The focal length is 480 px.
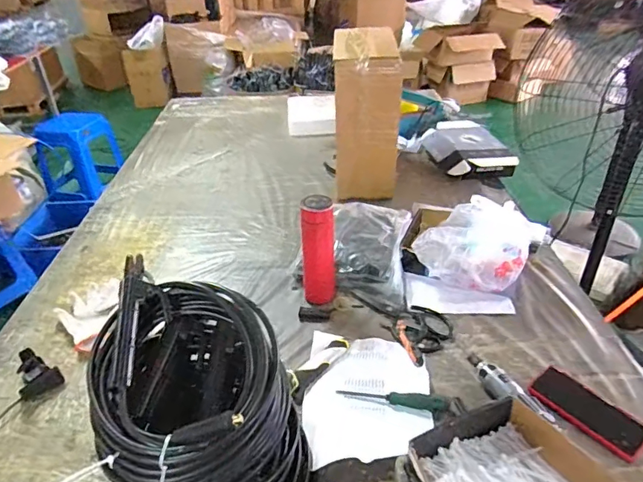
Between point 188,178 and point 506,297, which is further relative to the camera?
point 188,178

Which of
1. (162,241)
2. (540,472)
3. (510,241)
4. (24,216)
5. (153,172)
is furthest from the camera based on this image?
(24,216)

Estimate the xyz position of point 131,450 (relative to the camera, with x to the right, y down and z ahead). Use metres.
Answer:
(-0.212, 0.234, 0.521)

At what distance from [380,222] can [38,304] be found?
31.09 inches

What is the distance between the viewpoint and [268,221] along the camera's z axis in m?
1.280

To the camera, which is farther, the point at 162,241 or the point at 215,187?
the point at 215,187

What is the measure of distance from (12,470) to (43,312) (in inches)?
14.39

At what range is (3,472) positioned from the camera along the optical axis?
70.5 cm

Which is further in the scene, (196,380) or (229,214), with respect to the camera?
(229,214)

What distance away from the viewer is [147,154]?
1.630 meters

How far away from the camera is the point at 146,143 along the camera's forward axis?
1709mm

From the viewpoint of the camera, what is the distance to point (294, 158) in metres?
1.567

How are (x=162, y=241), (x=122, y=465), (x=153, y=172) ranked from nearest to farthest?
(x=122, y=465)
(x=162, y=241)
(x=153, y=172)

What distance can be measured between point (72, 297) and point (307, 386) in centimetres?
57.1

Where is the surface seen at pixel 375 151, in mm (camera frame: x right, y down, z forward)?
(140, -236, 1255)

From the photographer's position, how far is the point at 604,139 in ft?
4.449

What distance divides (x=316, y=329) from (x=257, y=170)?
747 mm

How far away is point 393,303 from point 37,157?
2.317m

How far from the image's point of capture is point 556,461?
634 millimetres

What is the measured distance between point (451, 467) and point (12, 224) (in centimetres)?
239.4

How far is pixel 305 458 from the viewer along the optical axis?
26.22 inches

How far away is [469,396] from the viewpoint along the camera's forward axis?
31.88 inches

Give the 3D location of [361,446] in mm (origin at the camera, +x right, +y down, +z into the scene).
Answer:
(58, 299, 695)
